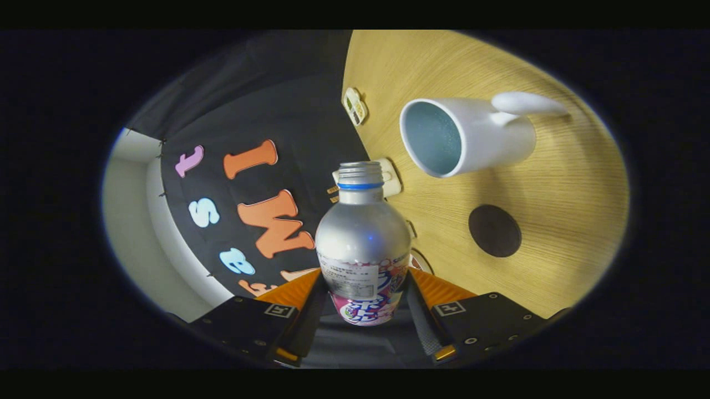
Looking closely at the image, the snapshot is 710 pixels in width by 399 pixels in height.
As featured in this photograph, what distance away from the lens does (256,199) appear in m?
0.72

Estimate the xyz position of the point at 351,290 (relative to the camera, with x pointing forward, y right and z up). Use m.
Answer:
(0.101, -0.004, -0.059)

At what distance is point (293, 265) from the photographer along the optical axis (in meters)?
0.86

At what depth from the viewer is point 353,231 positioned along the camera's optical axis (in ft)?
0.31

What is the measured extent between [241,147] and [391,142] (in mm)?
654

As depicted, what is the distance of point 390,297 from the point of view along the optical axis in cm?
10.9

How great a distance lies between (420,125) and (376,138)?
0.33m

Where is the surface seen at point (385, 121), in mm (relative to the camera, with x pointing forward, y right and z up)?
(334, 55, 204)

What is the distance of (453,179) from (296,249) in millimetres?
796

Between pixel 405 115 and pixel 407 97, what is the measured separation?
147 mm

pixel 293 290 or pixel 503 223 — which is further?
pixel 503 223

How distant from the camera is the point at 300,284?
10.9 cm

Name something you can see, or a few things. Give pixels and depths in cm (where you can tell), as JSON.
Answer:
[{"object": "bottle", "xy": [363, 244], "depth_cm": 9.1}, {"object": "dark round coaster", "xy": [495, 230], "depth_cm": 18.8}, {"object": "white cup", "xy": [471, 136], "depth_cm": 8.9}, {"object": "table", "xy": [555, 182]}]

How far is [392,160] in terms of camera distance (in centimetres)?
41.2

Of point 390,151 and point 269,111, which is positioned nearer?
point 390,151

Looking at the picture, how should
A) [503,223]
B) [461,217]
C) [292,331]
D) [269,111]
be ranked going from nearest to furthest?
[292,331] < [503,223] < [461,217] < [269,111]

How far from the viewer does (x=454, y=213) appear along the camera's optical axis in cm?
27.2

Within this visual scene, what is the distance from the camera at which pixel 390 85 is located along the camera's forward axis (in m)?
0.24
